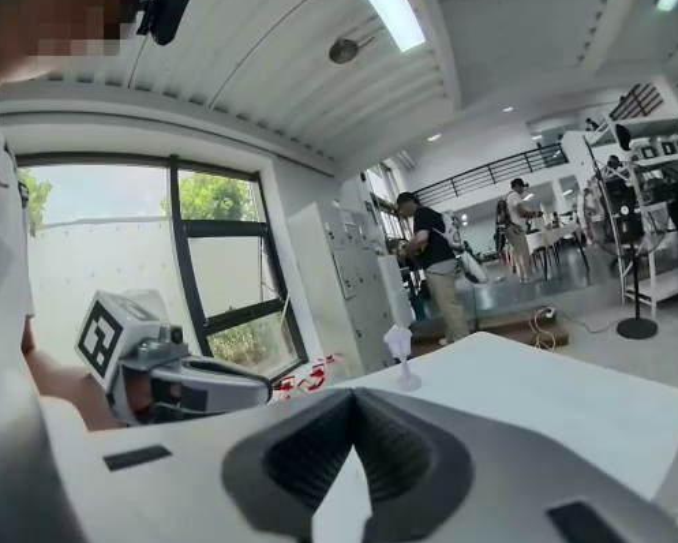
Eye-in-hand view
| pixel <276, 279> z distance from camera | 2.13 metres |
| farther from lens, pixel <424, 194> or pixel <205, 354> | pixel <424, 194> |
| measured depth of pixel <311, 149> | 2.56 metres |
